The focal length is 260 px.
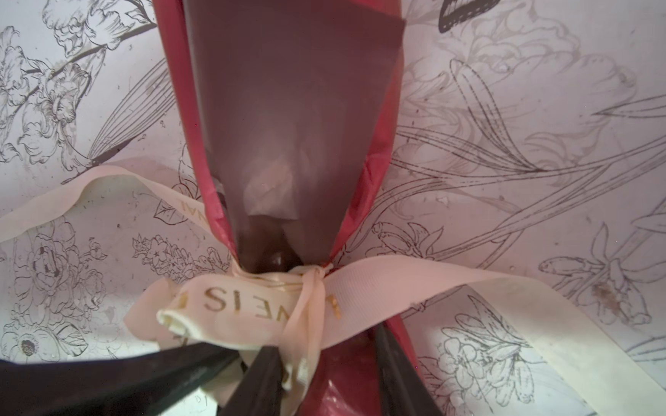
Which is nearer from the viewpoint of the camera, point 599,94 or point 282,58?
point 282,58

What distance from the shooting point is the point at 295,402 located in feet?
0.295

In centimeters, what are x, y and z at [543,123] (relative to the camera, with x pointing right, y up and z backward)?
(9.4, 3.6, -11.6)

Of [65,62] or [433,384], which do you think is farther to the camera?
[65,62]

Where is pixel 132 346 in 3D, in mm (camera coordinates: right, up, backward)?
(-158, -101, -203)

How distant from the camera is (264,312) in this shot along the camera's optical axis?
0.090 m

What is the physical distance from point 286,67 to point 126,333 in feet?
0.788

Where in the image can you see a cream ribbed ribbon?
[425, 292]

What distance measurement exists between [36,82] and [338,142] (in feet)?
1.105

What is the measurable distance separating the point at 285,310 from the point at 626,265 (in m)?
0.140

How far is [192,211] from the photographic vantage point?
0.178 metres

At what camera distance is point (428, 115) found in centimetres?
13.1

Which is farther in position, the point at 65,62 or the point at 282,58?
the point at 65,62

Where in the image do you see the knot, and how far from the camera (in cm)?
[314, 277], 9.8 cm

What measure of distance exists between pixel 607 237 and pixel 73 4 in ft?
1.313

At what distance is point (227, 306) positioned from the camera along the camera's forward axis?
0.281 ft

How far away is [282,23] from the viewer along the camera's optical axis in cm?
6.7

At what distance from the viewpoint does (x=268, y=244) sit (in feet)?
0.321

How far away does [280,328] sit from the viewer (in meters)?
0.089
